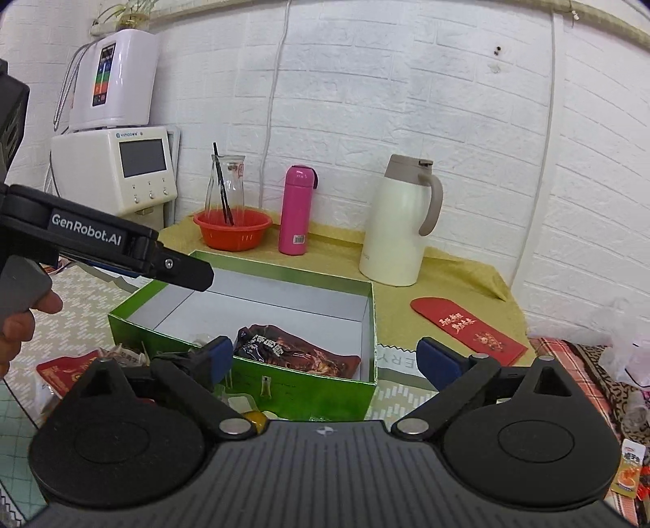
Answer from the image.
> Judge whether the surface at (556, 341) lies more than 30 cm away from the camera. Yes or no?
Yes.
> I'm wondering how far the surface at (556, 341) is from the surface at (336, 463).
80.7 cm.
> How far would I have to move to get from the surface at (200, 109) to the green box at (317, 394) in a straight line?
79.2 cm.
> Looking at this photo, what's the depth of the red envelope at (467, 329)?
45.9 cm.
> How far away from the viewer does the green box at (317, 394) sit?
24.0 cm.
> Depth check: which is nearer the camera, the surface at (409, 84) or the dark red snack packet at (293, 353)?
The dark red snack packet at (293, 353).
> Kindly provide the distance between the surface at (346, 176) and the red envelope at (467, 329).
42.2 cm.
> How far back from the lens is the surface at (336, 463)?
4.5 cm.
